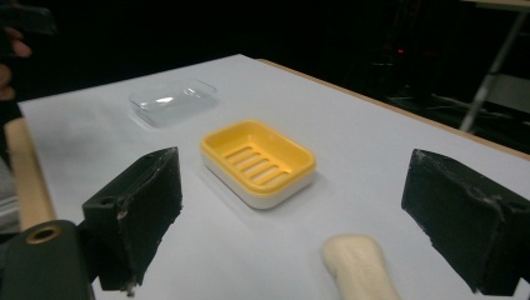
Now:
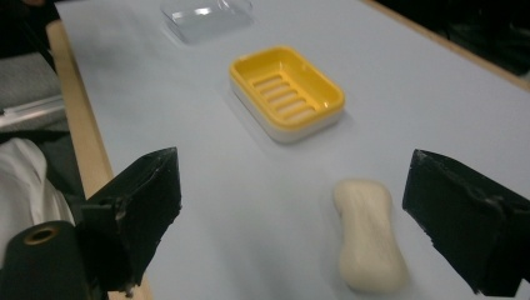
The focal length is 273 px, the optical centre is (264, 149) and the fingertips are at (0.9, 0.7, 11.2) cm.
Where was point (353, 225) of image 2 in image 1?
[350, 283]
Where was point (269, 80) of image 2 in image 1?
[240, 152]
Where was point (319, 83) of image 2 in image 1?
[288, 148]
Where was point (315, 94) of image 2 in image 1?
[286, 160]
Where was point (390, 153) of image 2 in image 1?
[370, 205]
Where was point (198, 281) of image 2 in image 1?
out of view
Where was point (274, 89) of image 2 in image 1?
[246, 159]
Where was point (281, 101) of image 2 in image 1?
[255, 170]
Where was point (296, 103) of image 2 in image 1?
[269, 169]
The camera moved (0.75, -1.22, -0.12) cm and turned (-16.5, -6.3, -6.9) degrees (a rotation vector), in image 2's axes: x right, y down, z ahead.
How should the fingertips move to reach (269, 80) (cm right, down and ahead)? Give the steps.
Same point in image 1: (240, 152)
Lens distortion: small
With the camera's turn undone = (240, 152) rotated by (16.5, 6.3, 6.9) degrees = (275, 70)
Disparity in y = 70 − 80 = -10 px
Pixels from centre = 70 − 149 = -79 px
Depth = (focal length × move down − pixels from centre × move ahead) / disparity = (273 × (-1.22) − (-79) × (-0.12)) / (-10) = (-333.06 − 9.48) / (-10) = -342.54 / (-10) = 34.3 cm
Right of the camera = (x − centre x) × depth / focal length = (269 − 264) × 34.3 / 273 = 0.6 cm
Down from the camera = (y − centre y) × depth / focal length = (80 − 149) × 34.3 / 273 = -8.7 cm
Offset = (right, down, depth) − fingertips = (0.6, -8.7, 34.3) − (0.9, 0.7, 11.2) = (-0.3, -9.4, 23.1) cm
Between the fingers? no
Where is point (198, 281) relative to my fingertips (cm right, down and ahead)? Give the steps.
Same point in image 1: out of view, so can't triangulate
Depth ≈ 21.3 cm
Right of the camera = (x − centre x) × depth / focal length = (198 − 264) × 21.3 / 273 = -5.1 cm
Down from the camera = (y − centre y) × depth / focal length = (281 − 149) × 21.3 / 273 = 10.3 cm
Offset = (right, down, depth) − fingertips = (-5.1, 10.3, 21.3) − (0.9, 0.7, 11.2) = (-6.0, 9.6, 10.1) cm
Between the fingers? no
